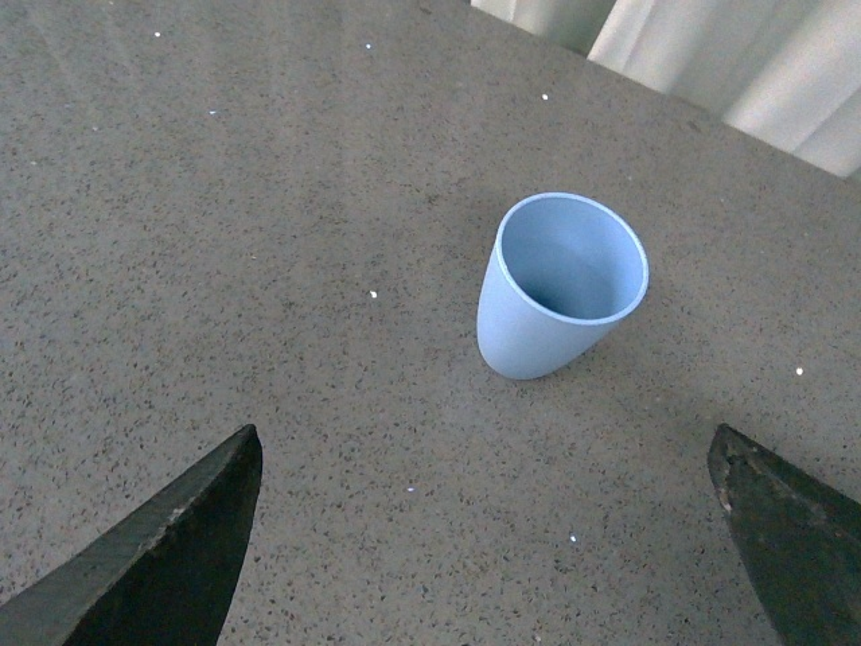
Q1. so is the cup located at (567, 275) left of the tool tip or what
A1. no

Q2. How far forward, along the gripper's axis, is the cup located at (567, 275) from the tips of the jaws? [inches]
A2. 8.7 in

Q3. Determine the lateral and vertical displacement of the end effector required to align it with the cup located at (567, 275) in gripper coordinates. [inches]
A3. 2.9 in right, 2.5 in down

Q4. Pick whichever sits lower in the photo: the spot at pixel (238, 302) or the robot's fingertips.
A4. the robot's fingertips

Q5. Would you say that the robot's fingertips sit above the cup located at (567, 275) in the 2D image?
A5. no

